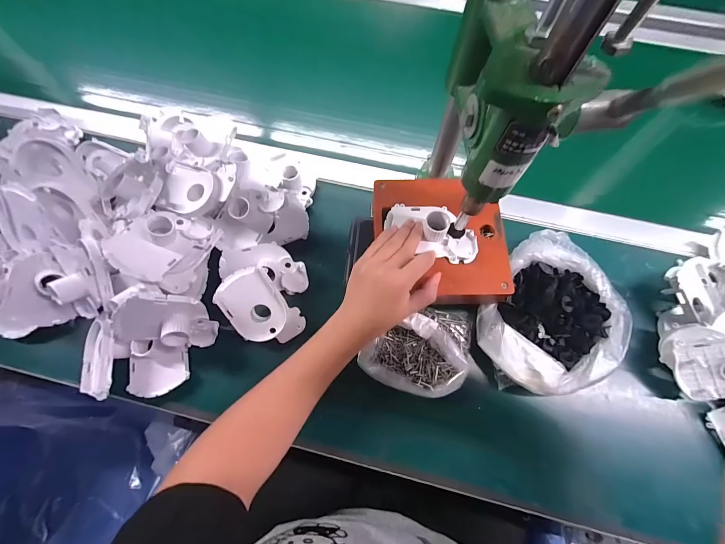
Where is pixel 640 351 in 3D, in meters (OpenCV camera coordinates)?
(0.354, 0.101, 0.394)

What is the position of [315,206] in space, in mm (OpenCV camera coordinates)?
(-69, -96, 459)

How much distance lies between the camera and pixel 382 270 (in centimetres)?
31.4

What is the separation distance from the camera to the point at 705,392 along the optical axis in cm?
33.7

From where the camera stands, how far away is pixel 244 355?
37.4 cm

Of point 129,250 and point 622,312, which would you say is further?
point 622,312

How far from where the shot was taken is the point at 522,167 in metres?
0.23

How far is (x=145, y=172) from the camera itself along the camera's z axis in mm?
419

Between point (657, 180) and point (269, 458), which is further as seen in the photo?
point (657, 180)

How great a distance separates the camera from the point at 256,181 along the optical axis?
1.445ft

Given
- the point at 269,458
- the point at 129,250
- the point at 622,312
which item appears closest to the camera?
the point at 269,458

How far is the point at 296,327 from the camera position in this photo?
0.38 meters

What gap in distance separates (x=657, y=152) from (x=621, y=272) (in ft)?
1.99

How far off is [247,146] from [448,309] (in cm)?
37.0

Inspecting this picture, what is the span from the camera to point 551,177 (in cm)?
98.6

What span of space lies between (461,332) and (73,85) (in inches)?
56.68

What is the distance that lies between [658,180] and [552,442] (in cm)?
80.3

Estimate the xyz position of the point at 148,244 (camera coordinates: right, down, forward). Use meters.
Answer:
(-0.237, -0.031, 0.349)

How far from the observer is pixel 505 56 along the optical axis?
0.639ft

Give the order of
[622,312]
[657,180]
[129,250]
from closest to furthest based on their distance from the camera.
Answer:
1. [129,250]
2. [622,312]
3. [657,180]

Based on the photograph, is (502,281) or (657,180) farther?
(657,180)

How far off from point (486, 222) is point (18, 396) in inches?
30.04

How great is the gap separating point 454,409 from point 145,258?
1.370 ft
